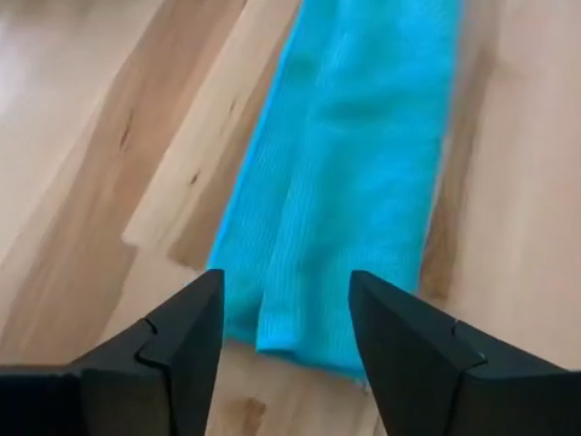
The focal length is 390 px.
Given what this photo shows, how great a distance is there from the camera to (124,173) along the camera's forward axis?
0.187m

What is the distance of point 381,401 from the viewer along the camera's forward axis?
0.283 feet

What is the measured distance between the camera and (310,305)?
169 mm

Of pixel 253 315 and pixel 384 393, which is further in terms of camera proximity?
pixel 253 315

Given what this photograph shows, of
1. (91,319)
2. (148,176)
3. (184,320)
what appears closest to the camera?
(184,320)

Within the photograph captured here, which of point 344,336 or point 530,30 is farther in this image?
point 530,30

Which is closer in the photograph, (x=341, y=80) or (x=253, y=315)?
(x=253, y=315)

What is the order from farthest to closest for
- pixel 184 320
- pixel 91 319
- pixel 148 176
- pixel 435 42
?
pixel 435 42, pixel 148 176, pixel 91 319, pixel 184 320

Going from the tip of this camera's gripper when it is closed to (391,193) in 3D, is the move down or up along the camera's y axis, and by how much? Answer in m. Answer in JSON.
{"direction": "up", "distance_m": 0.032}

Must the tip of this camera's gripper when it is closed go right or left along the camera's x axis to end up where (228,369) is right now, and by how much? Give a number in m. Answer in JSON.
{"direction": "left", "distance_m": 0.028}

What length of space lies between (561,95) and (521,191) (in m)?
0.069

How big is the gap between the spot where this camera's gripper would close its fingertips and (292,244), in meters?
0.067

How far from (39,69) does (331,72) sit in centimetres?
15.6

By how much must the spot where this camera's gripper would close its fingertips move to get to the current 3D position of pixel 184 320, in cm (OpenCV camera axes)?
(-2.0, -0.1, -3.9)

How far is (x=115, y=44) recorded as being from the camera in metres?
0.209

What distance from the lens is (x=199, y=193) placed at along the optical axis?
188mm

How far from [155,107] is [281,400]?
0.154 m

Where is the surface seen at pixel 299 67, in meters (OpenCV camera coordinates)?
(0.004, -0.081, 0.213)

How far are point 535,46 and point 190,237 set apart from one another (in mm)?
227

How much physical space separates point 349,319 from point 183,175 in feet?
0.338

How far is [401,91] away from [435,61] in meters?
0.029

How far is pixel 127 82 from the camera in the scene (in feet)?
0.663

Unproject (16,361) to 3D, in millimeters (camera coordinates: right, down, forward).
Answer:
(-116, 61, 155)

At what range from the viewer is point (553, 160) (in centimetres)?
21.7

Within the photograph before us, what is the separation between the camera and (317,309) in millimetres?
169

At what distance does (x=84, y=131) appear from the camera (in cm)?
19.1

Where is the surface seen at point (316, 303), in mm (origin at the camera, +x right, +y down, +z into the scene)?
(11, 37, 170)
